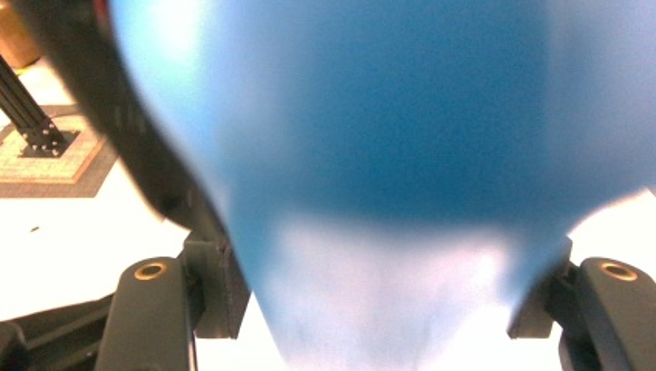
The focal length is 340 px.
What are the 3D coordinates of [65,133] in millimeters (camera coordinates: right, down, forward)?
(-1178, -232, 1502)

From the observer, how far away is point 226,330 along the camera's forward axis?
3.04 inches

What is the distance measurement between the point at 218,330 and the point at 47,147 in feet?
5.78

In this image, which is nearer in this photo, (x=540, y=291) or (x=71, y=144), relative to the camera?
(x=540, y=291)

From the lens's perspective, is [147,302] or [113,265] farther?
[113,265]

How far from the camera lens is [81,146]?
1445mm

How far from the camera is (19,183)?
4.214 ft

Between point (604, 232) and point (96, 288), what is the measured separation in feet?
3.98

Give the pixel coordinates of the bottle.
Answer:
[403, 155]

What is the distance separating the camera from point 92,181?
1.31 metres

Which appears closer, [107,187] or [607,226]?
[607,226]

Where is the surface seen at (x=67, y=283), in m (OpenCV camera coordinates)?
(-0.790, 0.300, 1.012)

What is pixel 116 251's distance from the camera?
1.10m

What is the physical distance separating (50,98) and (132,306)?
2182mm

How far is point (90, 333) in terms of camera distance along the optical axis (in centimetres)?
5.9

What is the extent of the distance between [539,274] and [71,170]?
5.453 feet

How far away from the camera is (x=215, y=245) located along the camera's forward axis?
0.234 ft

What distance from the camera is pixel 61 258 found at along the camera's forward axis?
107.1 cm
